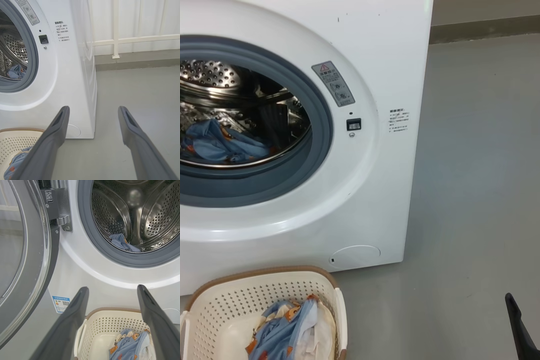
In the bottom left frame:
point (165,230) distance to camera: 0.585 metres
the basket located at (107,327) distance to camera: 0.481 metres
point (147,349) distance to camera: 0.388 metres
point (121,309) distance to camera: 0.429 metres
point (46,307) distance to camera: 0.596 metres
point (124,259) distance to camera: 0.358 metres
